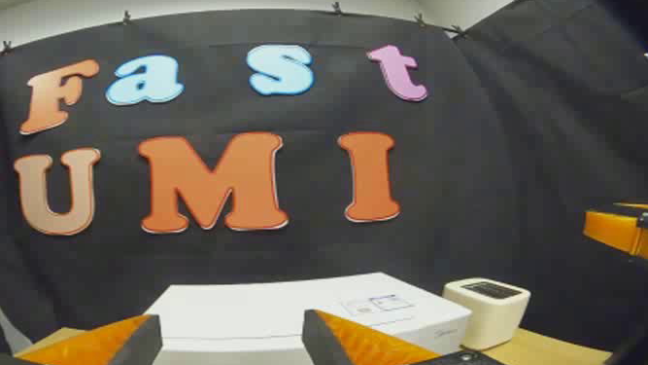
> Say whether the boxy white microwave oven @ (275, 353) is located less than 600 millimetres from the camera that shot this. Answer yes or no.
yes
> How far away from the viewer does the spot at pixel (288, 55) sit in millimetres?
870
> How far does the camera sit from the spot at pixel (20, 1) in millimetres?
703
> Distance of the spot at pixel (317, 135) from the lens in millimetres?
813
> Depth to the spot at pixel (230, 81), please. In millimetres, please.
824
> From the camera, how far is the spot at pixel (453, 339) in millimetres?
374
